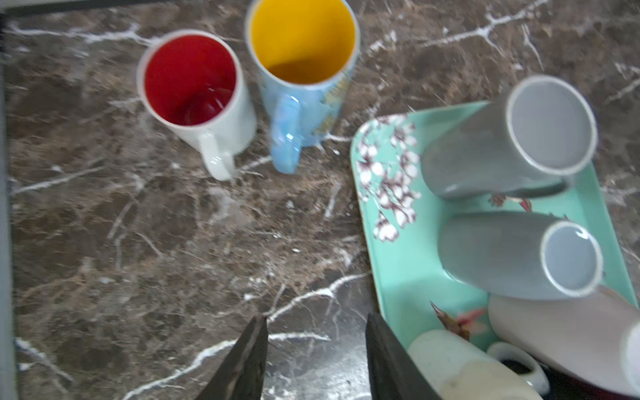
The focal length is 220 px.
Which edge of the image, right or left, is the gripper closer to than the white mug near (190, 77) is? Right.
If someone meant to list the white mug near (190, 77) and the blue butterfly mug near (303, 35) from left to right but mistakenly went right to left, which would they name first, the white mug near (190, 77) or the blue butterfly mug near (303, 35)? The blue butterfly mug.
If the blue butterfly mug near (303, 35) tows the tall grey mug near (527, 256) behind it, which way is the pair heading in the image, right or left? Left.
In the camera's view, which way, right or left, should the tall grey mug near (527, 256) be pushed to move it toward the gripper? Left.
